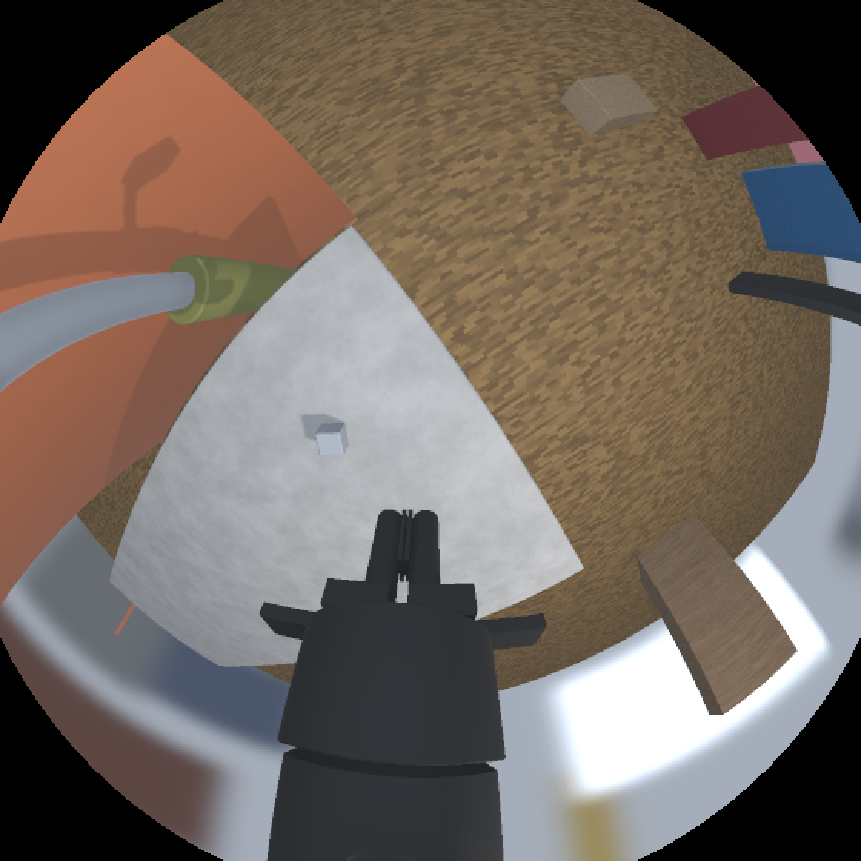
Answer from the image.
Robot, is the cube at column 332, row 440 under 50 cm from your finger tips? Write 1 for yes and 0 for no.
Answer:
1
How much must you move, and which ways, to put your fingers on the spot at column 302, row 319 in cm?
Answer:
left 13.3, then up 8.0, then forward 21.7
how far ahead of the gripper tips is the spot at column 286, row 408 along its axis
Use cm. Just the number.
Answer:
21.4
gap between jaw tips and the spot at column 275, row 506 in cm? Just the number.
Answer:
35.9
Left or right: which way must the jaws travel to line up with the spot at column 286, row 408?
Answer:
left
